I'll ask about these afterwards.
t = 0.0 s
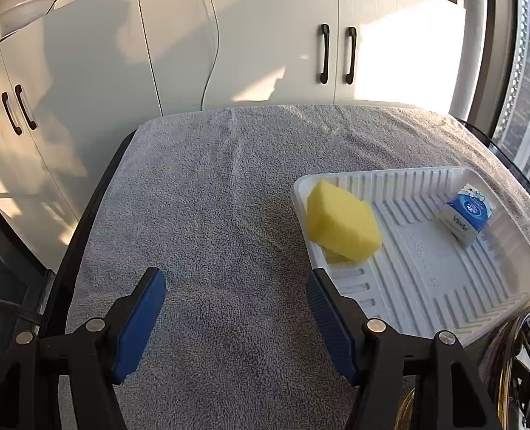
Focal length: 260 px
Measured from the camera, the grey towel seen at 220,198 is two hundred eighty millimetres away.
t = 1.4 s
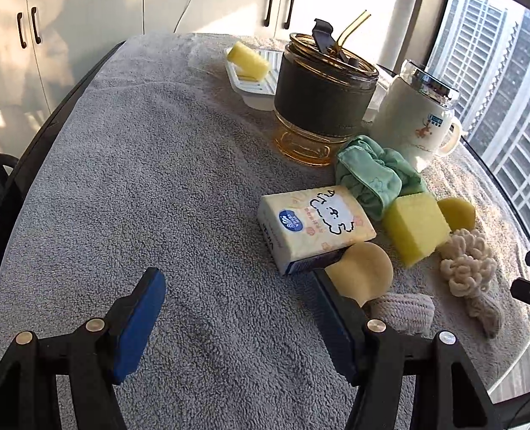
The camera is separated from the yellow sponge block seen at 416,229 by one hundred ninety-one millimetres.
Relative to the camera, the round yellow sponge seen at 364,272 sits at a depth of one hundred fifty-two millimetres.
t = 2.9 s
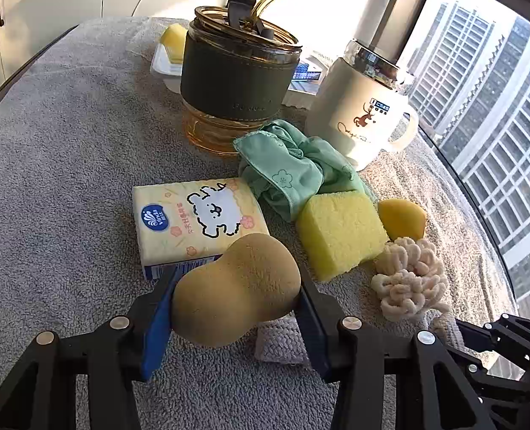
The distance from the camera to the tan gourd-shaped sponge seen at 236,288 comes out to one hundred millimetres.
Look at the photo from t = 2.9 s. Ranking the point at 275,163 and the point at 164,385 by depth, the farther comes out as the point at 275,163.
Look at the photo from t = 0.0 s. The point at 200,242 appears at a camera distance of two hundred thirty-nine millimetres.
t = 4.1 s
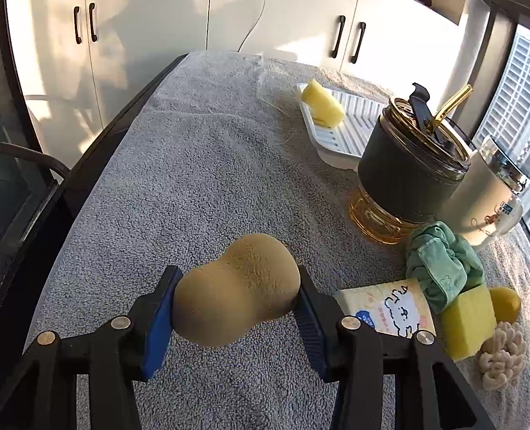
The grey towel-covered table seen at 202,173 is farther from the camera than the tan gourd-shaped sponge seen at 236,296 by one hundred forty-nine millimetres.
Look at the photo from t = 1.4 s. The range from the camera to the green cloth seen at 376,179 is two hundred millimetres.
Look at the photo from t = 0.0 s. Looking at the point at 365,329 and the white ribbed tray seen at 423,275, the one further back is the white ribbed tray seen at 423,275.
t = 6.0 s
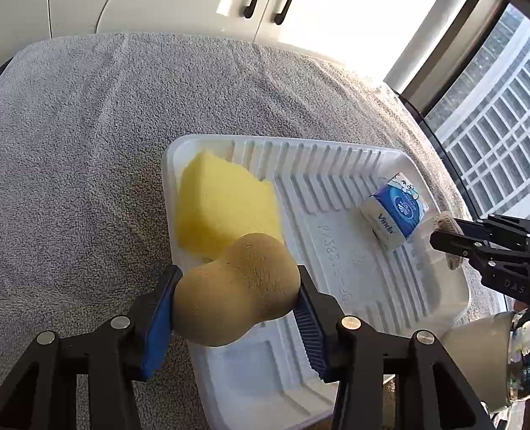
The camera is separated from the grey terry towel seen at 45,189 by one hundred forty-one millimetres.
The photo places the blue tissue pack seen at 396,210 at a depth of two hundred nineteen millimetres.
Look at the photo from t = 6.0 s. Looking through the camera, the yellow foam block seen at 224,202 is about one hundred thirty-seven millimetres away.
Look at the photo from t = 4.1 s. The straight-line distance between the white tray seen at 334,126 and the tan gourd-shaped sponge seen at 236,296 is three hundred ten millimetres.
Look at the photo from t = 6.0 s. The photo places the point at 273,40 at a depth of four hundred thirty-four millimetres.
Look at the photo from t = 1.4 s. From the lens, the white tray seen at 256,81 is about three hundred sixty-two millimetres away.
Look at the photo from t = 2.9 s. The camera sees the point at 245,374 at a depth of one hundred twenty-five millimetres.
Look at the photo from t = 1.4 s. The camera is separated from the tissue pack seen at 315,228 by one hundred seventy-two millimetres.
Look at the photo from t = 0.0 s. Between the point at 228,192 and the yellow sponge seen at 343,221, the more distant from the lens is the point at 228,192.
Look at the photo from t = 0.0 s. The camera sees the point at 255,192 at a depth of two hundred eighty-seven millimetres.
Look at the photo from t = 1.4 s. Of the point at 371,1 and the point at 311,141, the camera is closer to the point at 311,141.
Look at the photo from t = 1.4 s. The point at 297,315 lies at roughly one hundred fifty-nine millimetres from the camera.
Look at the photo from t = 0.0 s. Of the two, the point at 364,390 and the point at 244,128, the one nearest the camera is the point at 364,390.
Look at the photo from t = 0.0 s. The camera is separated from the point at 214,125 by four hundred four millimetres.
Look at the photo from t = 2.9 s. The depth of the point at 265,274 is one hundred five millimetres.
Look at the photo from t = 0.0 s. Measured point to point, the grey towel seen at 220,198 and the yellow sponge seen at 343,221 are one hundred forty millimetres apart.
